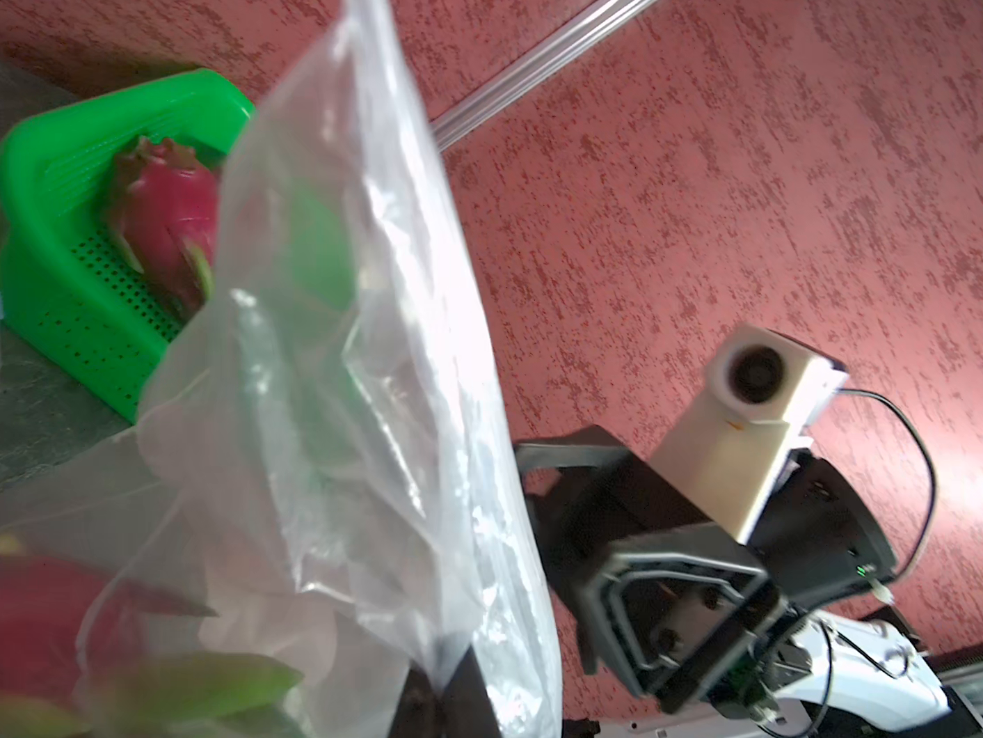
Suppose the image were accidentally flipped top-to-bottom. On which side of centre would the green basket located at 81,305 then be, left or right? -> Left.
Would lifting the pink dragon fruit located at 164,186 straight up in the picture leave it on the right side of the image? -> No.
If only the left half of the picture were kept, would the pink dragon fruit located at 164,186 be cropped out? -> No.
